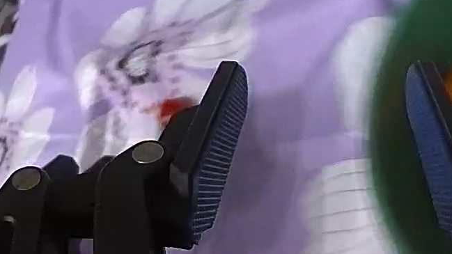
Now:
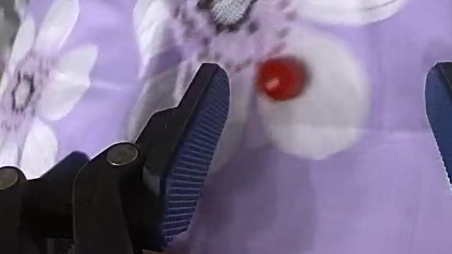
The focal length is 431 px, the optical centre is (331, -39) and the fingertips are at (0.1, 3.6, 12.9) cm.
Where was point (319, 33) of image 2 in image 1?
[199, 76]
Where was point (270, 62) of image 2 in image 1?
[168, 103]
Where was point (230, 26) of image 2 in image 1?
[139, 79]
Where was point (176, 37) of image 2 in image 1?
[104, 92]
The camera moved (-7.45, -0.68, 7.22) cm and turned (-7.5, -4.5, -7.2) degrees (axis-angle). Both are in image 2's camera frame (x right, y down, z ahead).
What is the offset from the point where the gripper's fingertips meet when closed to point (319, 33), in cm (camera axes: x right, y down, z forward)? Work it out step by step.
Match in image 1: (199, 76)
Lens distortion: too large to triangulate
Depth: about 24.2 cm
Right of the camera = (x - centre x) * depth / focal length = (319 - 331) * 24.2 / 431 = -0.7 cm
Down from the camera = (y - centre y) * depth / focal length = (33 - (-39)) * 24.2 / 431 = 4.0 cm
Offset = (right, down, depth) - fingertips = (-0.7, 4.0, 24.2) - (0.1, 3.6, 12.9) = (-0.8, 0.4, 11.3) cm
If I closed now, would that point be between the fingertips? no
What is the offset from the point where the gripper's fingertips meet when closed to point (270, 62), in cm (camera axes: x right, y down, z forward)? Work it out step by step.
Match in image 1: (168, 103)
Lens distortion: too large to triangulate
Depth: about 23.9 cm
Right of the camera: about -3.5 cm
Down from the camera: about 5.8 cm
Offset = (right, down, depth) - fingertips = (-3.5, 5.8, 23.9) - (0.1, 3.6, 12.9) = (-3.6, 2.2, 11.0) cm
If I closed now, would that point be between the fingertips? no
